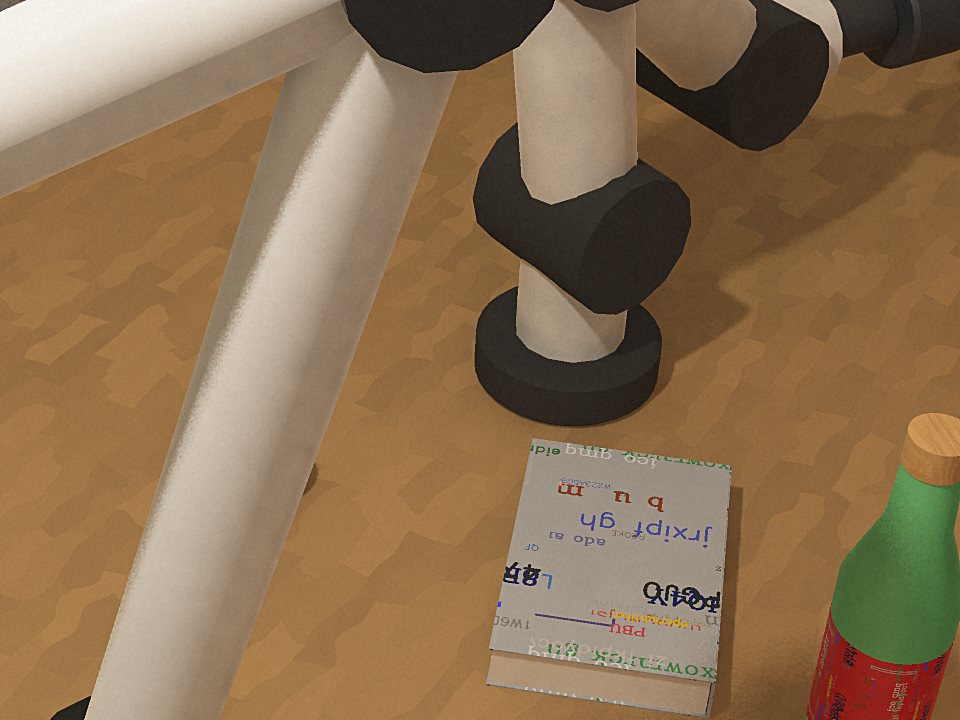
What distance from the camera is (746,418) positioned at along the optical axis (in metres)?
1.18

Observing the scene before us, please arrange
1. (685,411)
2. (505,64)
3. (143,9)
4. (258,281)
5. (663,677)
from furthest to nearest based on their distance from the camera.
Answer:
(505,64) > (685,411) > (663,677) > (258,281) > (143,9)

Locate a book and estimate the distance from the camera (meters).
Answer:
(614, 579), 1.013 meters

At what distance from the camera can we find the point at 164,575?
644mm

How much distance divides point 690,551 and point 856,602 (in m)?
0.19

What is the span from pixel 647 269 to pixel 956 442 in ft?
1.13

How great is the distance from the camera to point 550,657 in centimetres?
96.4

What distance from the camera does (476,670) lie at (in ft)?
3.26

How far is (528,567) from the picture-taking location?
1.02 m

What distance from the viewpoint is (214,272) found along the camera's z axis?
1275 millimetres

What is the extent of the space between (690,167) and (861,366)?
0.26 m

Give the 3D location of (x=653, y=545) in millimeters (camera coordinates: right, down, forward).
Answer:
(99, 106, 1036)

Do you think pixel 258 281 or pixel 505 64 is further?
pixel 505 64

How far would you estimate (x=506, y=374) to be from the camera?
1151mm

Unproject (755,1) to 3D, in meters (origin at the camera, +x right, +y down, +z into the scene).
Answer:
(0.178, -0.232, 1.180)

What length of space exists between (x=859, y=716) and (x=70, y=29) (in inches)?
21.34

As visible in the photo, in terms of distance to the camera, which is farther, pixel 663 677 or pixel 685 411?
pixel 685 411

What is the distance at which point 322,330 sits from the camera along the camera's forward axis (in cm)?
58.5
